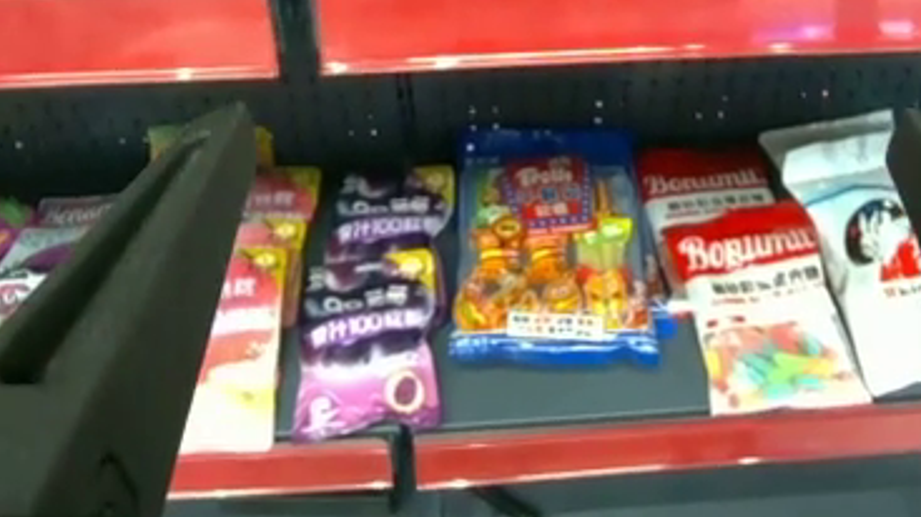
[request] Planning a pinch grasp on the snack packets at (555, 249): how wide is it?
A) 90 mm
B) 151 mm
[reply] B) 151 mm
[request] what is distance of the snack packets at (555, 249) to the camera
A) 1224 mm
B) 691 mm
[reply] B) 691 mm
